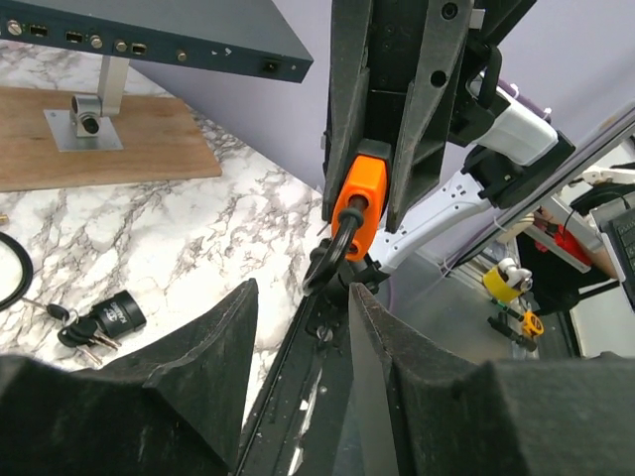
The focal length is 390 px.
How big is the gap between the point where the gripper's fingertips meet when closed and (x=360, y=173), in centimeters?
5.7

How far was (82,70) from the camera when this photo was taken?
2.545ft

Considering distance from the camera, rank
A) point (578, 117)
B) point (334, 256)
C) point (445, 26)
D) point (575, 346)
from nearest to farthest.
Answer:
point (334, 256), point (445, 26), point (578, 117), point (575, 346)

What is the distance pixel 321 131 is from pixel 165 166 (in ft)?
1.121

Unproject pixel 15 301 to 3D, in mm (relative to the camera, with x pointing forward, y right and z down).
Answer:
(481, -382, 74)

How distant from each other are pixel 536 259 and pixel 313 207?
1.092 meters

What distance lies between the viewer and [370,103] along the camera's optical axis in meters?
0.232

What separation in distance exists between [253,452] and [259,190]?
0.497 meters

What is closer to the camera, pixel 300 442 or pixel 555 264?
pixel 300 442

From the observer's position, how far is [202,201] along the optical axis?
28.67 inches

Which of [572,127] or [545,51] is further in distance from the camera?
[572,127]

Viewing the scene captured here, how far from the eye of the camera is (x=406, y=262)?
3.012 ft

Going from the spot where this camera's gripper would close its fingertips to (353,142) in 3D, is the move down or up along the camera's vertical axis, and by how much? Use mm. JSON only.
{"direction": "up", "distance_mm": 73}

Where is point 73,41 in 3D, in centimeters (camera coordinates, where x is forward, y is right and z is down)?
(39.6, -25.4, -20.8)

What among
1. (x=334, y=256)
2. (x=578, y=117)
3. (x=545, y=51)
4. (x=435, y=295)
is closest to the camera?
(x=334, y=256)

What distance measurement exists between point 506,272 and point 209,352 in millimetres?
1038

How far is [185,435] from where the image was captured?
0.220 ft

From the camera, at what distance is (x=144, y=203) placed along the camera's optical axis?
661 mm

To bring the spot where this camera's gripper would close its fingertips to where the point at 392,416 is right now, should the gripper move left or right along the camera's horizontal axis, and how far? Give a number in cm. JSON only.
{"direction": "right", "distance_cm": 1.7}

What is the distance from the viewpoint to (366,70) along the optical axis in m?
0.212

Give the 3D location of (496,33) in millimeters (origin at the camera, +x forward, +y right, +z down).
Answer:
(291, 134, -159)

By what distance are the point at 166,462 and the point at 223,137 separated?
0.870m

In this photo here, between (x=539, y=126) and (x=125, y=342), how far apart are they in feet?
1.901

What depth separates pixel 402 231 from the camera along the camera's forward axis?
1.999ft

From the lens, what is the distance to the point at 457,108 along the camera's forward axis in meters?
0.317

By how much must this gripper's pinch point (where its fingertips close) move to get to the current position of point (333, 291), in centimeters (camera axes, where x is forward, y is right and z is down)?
(55.3, 3.1, 6.8)

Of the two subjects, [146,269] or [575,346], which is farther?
[575,346]
